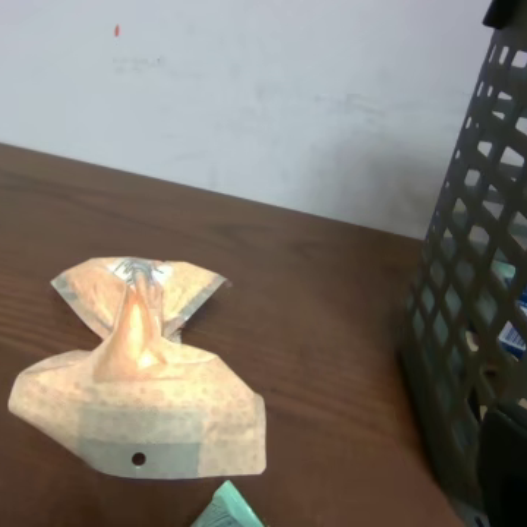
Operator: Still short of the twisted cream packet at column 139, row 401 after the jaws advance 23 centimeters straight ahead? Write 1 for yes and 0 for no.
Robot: 0
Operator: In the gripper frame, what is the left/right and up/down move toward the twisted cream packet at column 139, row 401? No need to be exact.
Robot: left by 4 centimeters and down by 11 centimeters
